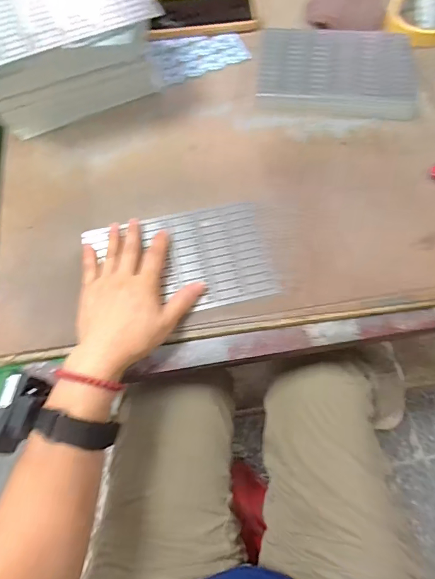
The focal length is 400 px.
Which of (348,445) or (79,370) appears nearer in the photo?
(79,370)

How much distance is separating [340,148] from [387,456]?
876mm

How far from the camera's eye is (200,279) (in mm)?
417

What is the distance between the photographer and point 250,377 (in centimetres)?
86.3

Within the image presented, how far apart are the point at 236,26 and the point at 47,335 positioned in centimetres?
49.7

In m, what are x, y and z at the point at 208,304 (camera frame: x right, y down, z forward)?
(-0.009, 0.015, 0.402)

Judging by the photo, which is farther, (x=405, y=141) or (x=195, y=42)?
(x=195, y=42)

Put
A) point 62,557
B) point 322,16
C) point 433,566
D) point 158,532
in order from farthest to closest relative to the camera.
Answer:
point 433,566 > point 322,16 > point 158,532 > point 62,557

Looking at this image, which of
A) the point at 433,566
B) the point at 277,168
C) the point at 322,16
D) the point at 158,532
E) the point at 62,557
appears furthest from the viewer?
the point at 433,566

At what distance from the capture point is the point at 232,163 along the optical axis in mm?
479

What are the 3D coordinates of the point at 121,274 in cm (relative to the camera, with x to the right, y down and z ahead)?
(-9.5, -1.5, 39.4)

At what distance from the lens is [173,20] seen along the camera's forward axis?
1.881 ft

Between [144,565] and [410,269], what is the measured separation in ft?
1.352

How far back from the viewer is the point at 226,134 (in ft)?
1.630

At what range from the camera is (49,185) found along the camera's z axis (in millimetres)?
465

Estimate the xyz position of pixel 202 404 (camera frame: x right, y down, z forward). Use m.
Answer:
(-0.016, 0.128, 0.439)

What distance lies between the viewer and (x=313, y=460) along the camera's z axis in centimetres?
42.5

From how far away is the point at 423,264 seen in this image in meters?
0.420

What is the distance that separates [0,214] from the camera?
45.8 cm

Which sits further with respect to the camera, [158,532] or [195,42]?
[195,42]

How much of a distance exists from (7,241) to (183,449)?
0.973 feet

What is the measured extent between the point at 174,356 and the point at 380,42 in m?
0.480

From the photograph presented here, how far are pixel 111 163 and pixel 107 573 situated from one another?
0.456 meters
